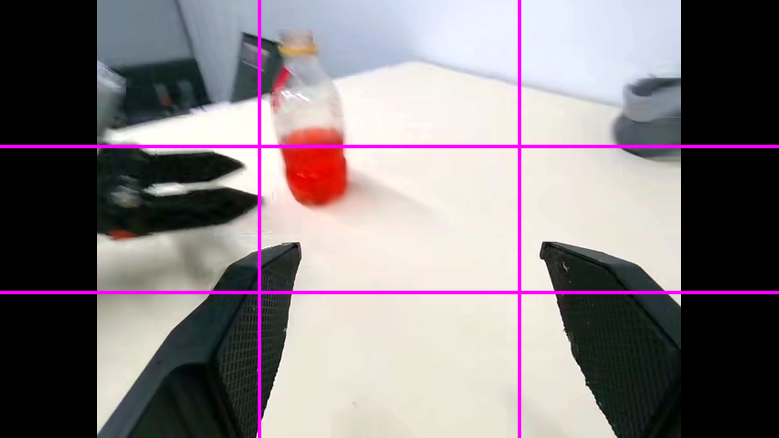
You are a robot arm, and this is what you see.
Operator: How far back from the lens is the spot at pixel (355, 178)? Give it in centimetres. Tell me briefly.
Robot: Looks like 41.6 cm.
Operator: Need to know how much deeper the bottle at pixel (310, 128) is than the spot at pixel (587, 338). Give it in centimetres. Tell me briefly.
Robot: That's about 23.9 cm.
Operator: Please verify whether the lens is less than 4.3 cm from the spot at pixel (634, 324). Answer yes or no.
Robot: No.
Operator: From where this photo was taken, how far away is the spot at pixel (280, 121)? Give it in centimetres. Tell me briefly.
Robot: 31.3 cm from the camera.
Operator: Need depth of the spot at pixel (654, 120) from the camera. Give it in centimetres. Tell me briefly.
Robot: 39.5 cm, roughly.
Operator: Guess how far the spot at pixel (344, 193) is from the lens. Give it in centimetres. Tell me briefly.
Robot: Somewhere near 38.9 cm.
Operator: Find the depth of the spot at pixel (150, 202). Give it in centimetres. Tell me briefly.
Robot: 24.3 cm from the camera.
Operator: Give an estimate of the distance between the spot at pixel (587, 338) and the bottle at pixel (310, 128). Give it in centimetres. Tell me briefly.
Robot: roughly 28.5 cm
